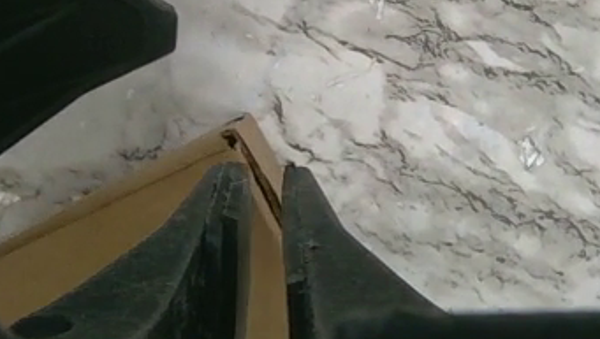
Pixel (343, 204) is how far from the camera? 27.4 centimeters
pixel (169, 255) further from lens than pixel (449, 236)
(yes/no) No
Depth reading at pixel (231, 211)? 11.9 centimeters
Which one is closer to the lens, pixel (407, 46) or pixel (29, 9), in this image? Pixel (29, 9)
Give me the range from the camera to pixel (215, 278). 10.4 centimeters
